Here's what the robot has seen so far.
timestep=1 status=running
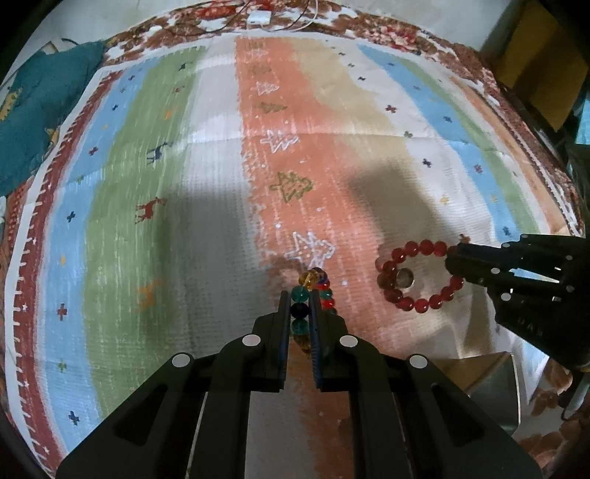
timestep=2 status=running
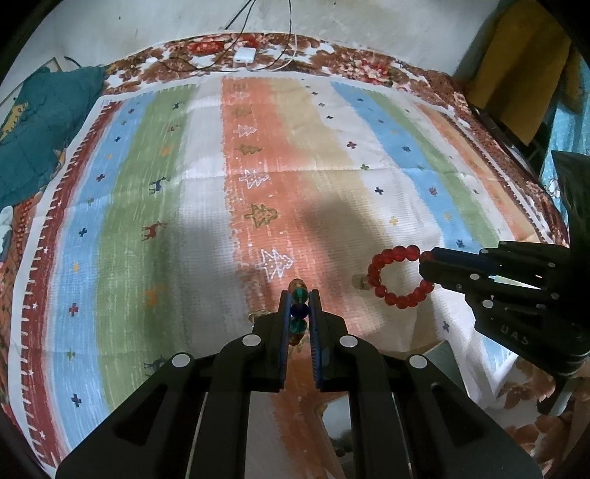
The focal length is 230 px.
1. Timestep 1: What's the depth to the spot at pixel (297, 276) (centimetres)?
17.9
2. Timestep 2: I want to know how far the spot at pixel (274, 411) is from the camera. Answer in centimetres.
17.2
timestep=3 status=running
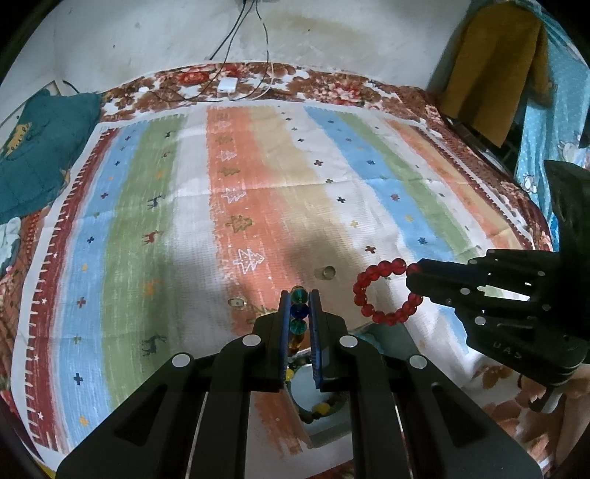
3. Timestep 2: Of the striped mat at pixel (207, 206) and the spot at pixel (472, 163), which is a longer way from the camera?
spot at pixel (472, 163)
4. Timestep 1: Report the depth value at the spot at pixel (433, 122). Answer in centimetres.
30.7
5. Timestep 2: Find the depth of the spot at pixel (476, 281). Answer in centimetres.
10.9
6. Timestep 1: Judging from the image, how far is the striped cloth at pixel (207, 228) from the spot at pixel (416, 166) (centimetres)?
25.5
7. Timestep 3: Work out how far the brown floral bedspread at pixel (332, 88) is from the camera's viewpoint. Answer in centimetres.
79.5
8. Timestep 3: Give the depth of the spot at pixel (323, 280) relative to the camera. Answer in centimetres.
31.0
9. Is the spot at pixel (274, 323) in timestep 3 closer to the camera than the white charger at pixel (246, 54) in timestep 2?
Yes
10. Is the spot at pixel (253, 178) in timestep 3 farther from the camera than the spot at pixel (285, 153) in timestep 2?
Yes
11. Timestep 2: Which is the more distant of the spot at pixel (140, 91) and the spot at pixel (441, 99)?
spot at pixel (441, 99)
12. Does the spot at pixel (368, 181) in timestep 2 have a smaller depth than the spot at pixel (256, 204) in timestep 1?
No
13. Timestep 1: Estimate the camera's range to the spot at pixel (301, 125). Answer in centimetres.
25.1
